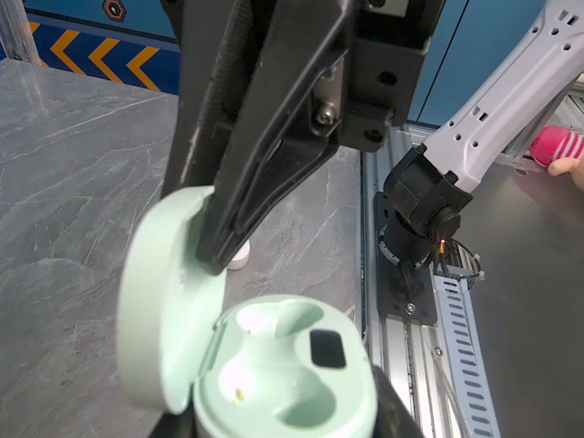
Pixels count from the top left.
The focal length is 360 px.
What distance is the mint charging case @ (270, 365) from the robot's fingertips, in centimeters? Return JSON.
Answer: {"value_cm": 2.0}
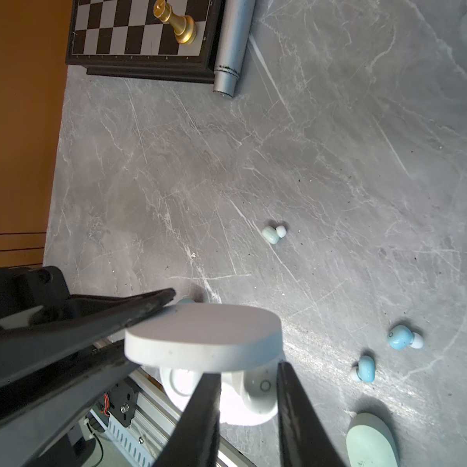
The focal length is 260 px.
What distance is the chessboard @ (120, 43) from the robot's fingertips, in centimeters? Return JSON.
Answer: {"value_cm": 44.8}
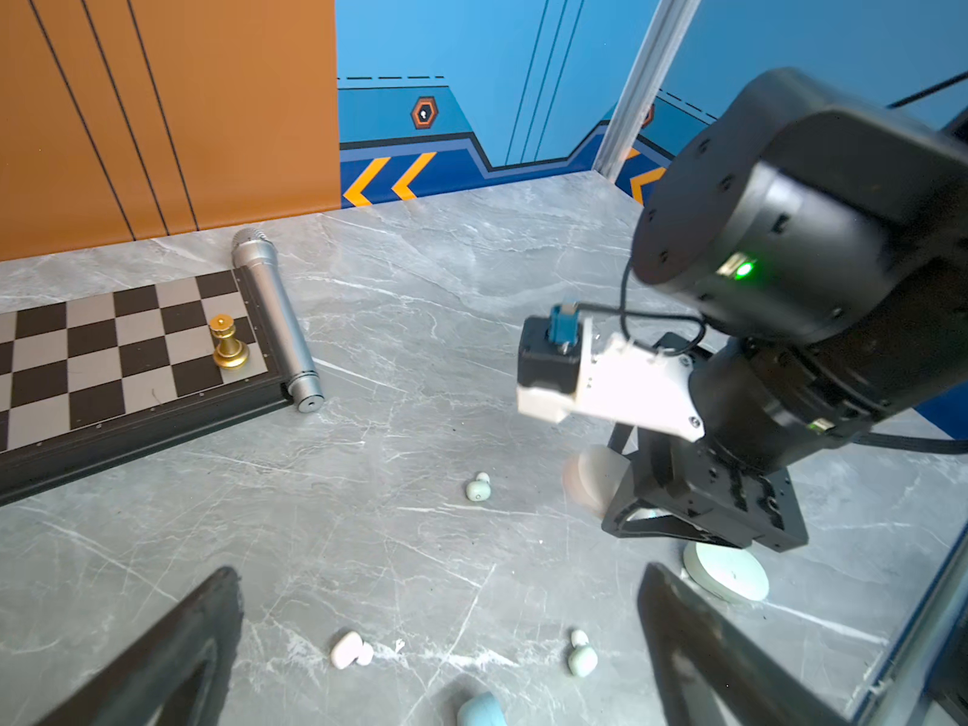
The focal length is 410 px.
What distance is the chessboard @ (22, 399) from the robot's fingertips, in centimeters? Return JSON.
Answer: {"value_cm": 39.0}
